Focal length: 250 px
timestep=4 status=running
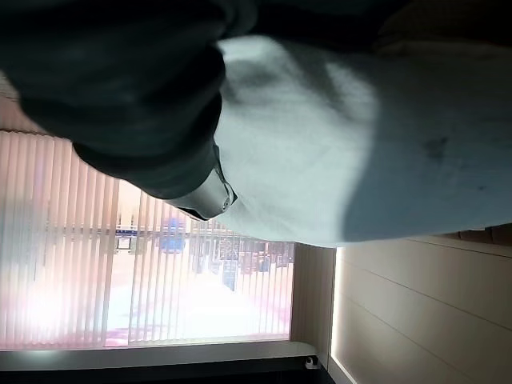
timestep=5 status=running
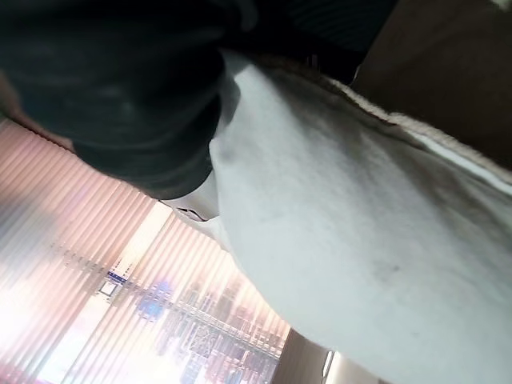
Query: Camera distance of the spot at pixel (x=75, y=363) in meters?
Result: Estimated at 1.41 m.
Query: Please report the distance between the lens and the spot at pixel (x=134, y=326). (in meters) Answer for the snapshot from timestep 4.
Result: Somewhere near 1.65 m.
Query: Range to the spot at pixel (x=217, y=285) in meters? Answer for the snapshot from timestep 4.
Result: 1.76 m from the camera.
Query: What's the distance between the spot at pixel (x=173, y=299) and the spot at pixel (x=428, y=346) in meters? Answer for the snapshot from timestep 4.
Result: Close to 1.42 m.
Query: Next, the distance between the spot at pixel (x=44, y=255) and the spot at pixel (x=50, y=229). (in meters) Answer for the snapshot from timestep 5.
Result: I'd say 0.15 m.
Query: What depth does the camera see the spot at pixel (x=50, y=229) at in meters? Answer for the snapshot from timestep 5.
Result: Estimated at 1.56 m.
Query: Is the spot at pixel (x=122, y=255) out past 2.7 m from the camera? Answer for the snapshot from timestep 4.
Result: no
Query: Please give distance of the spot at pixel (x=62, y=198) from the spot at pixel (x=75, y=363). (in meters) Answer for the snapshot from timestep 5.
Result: Approximately 0.97 m.
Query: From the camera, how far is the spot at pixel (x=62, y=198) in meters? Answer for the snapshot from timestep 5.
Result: Estimated at 1.62 m.
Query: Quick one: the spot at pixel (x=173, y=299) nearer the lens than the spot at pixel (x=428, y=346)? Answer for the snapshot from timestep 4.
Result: no
